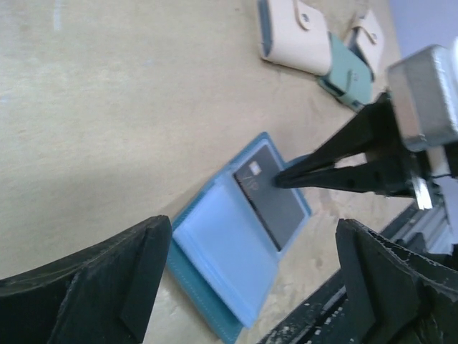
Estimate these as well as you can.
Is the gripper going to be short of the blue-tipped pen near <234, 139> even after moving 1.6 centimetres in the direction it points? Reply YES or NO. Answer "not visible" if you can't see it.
not visible

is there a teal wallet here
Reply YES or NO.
YES

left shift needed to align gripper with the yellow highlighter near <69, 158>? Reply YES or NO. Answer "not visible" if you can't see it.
not visible

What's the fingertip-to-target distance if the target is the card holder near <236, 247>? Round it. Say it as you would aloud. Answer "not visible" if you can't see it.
ten centimetres

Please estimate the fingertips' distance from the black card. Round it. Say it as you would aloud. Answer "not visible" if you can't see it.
thirteen centimetres

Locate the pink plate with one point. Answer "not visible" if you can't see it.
not visible

